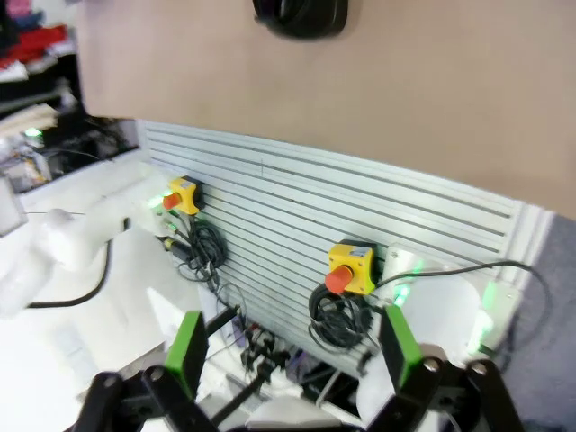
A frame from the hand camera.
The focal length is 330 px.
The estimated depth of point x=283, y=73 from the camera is 37.9 centimetres.
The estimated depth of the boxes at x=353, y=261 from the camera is 54.5 centimetres.
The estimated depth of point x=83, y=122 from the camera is 248.0 centimetres.
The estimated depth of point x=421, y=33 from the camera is 26.1 centimetres.
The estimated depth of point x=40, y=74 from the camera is 132.0 centimetres.
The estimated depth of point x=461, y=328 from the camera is 42.2 centimetres.
